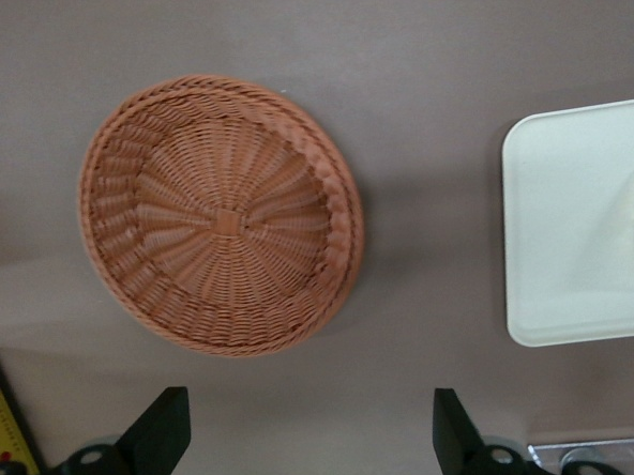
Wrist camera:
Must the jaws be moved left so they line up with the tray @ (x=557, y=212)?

No

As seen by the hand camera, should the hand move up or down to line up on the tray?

up

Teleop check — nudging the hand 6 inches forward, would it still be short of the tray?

Yes

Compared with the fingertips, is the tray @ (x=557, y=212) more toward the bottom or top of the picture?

Top

